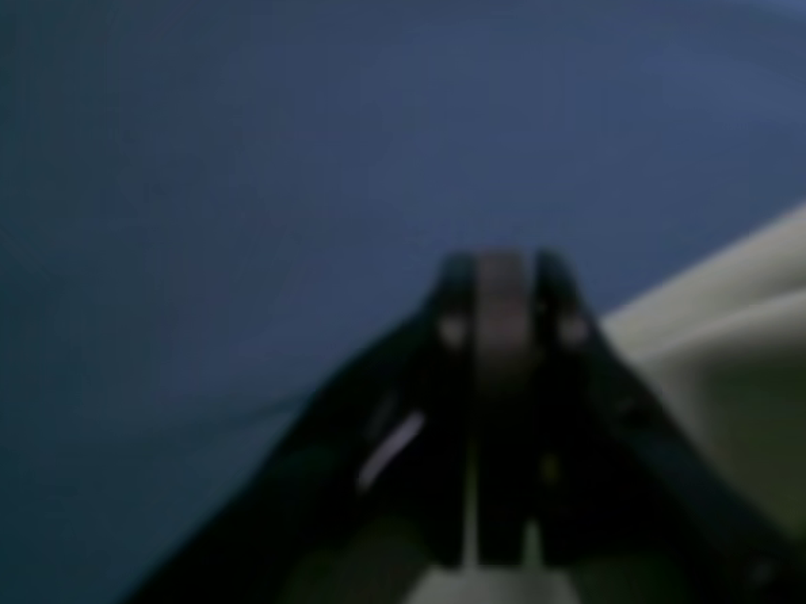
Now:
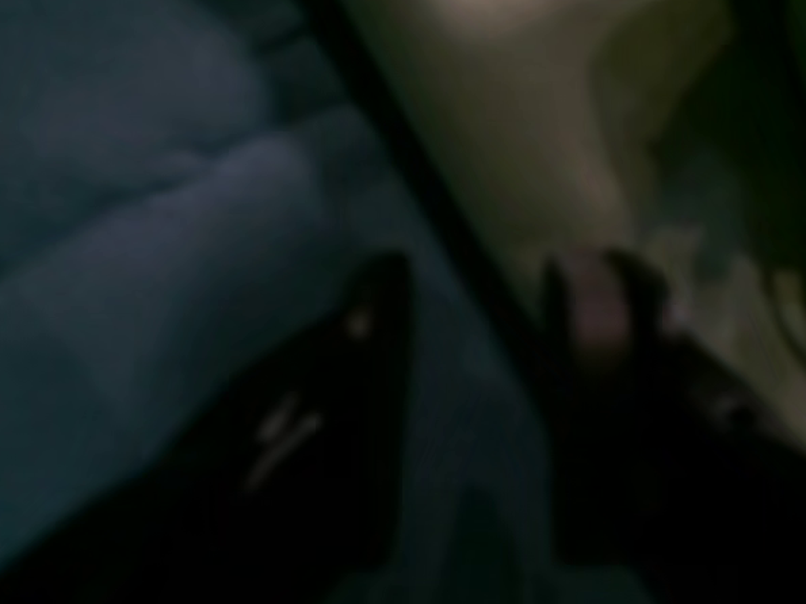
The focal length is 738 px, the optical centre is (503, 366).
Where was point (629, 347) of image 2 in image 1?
moved
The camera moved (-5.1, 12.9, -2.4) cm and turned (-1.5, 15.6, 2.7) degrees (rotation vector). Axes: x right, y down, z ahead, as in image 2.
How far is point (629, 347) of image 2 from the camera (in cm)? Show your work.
In image 1: it moved, so can't triangulate
Estimated depth ≈ 9.3 cm
